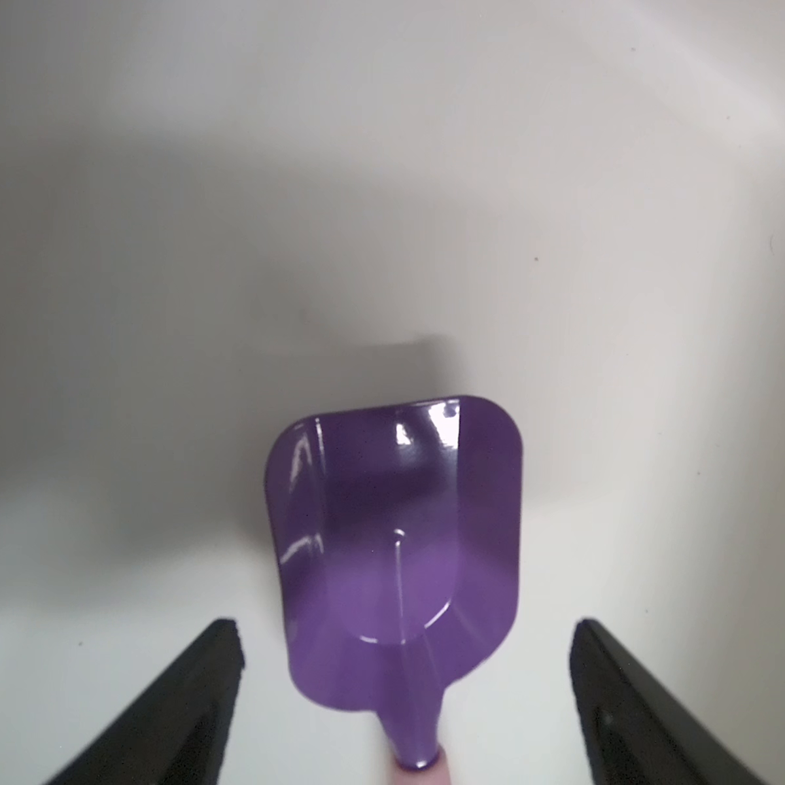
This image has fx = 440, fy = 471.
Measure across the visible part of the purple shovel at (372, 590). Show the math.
Real size ~ 7.5 cm
Opposite edges: (283, 602), (518, 572)
Size in pixels = sqrt((518 - 283)**2 + (602 - 572)**2) = 237 px
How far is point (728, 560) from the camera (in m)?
0.18
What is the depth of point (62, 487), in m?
0.12
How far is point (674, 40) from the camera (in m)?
0.16
